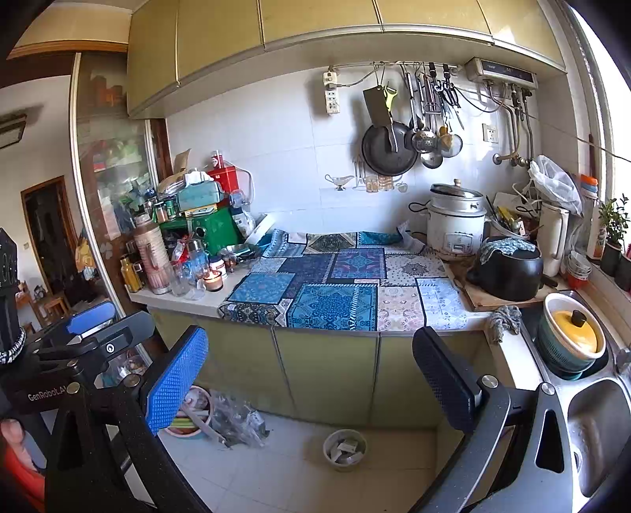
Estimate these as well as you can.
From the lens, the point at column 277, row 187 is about 111 cm away.
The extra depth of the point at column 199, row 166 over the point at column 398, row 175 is 22 cm.
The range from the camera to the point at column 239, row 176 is 113 cm.
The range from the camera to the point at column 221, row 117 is 102 cm.
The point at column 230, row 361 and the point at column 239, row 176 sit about 87 cm from each other.
